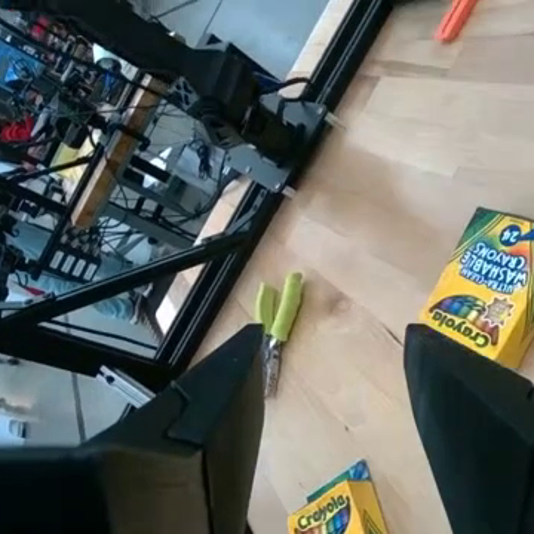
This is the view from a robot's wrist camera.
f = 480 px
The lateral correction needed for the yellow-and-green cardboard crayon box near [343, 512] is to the right.
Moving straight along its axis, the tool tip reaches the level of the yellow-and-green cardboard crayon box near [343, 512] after 0.170m.
